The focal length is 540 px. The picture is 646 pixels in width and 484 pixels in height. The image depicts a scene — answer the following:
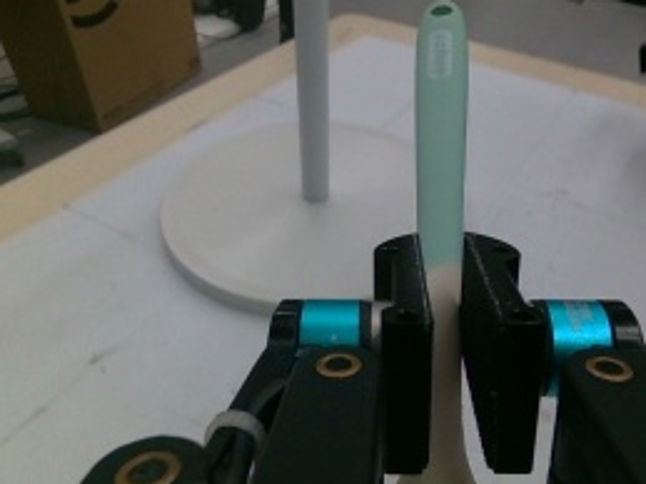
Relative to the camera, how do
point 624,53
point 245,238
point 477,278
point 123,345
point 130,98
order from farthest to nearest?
point 624,53 > point 130,98 > point 245,238 > point 123,345 > point 477,278

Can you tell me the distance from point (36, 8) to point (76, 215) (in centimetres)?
144.5

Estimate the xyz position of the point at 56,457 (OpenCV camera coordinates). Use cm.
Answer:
(-11.9, 9.7, 25.6)

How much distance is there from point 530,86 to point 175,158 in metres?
0.358

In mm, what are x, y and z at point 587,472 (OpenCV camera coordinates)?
(33, 29, 64)

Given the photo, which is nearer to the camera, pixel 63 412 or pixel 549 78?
pixel 63 412

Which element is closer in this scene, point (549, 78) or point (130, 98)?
point (549, 78)

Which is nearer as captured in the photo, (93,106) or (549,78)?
(549,78)

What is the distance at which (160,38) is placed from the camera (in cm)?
187.5

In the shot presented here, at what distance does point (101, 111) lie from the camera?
1749 millimetres

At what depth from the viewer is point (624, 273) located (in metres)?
0.331

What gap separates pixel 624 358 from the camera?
0.217 ft

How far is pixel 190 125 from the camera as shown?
509mm

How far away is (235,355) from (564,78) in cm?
50.8

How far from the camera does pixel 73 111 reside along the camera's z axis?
1.771 meters

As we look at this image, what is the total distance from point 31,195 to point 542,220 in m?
0.379

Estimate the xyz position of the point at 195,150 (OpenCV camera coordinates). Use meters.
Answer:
(-0.100, -0.072, 0.450)

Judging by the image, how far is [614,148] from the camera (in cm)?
44.9

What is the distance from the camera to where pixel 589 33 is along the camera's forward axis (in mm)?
2517

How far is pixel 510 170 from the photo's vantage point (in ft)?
1.393

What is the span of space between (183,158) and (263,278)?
16.5 cm

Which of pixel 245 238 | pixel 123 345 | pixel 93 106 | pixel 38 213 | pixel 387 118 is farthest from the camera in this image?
pixel 93 106

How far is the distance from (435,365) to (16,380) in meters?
0.268
